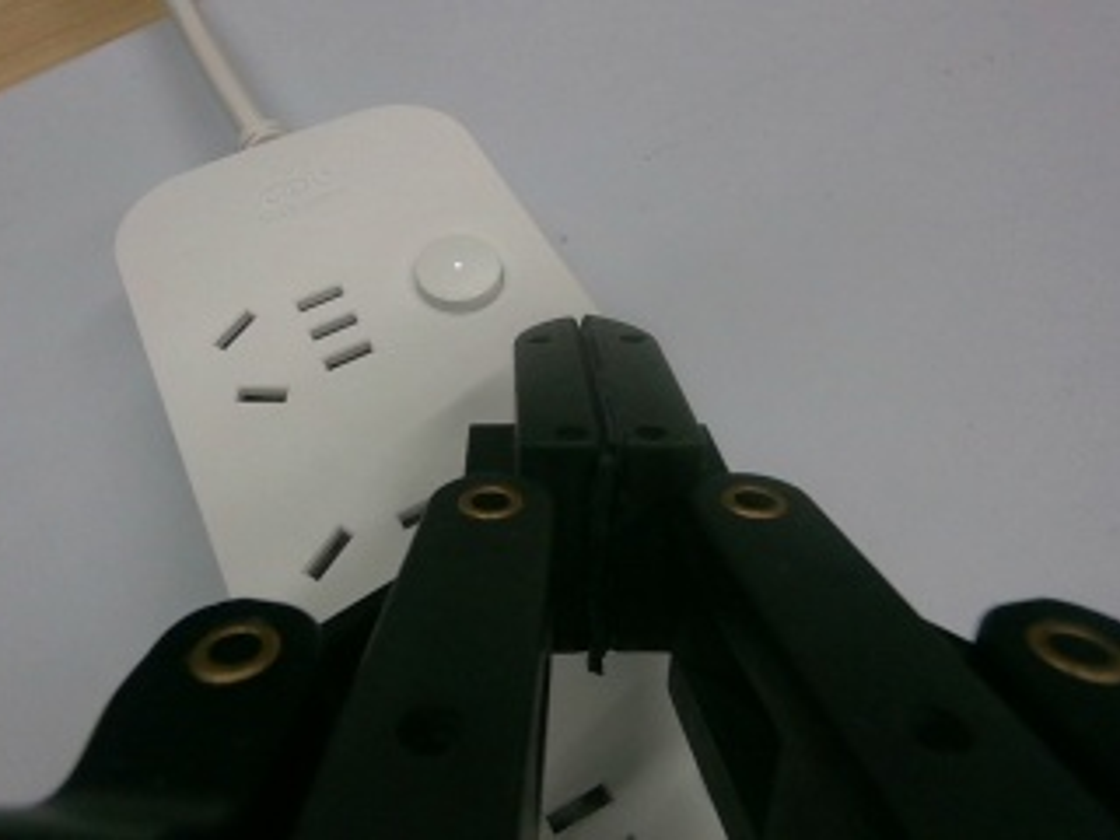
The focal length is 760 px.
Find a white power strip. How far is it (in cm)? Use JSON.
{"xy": [341, 267], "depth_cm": 12.6}
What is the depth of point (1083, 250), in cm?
17.3
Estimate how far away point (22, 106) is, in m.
0.195
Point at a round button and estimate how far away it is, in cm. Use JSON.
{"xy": [456, 271], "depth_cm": 12.3}
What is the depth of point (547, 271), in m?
0.126
